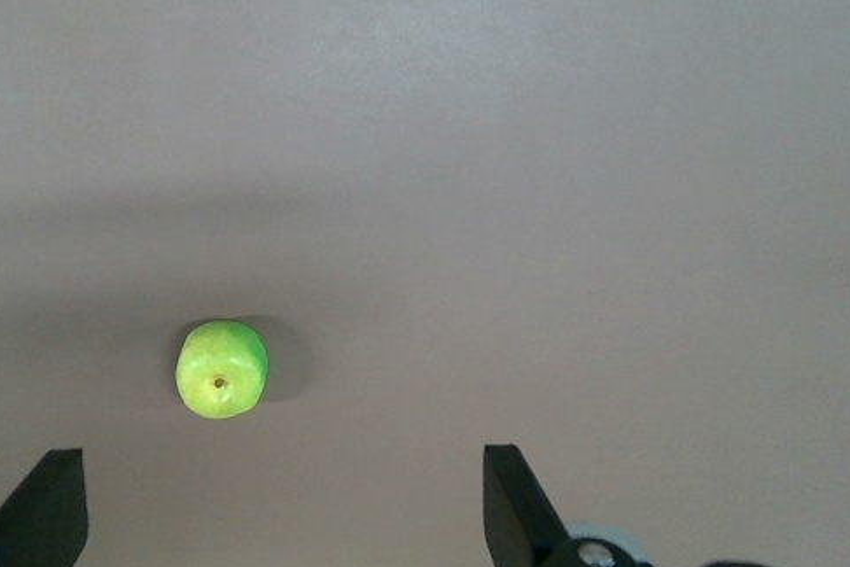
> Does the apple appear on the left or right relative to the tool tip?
left
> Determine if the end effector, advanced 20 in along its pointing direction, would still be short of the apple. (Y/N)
N
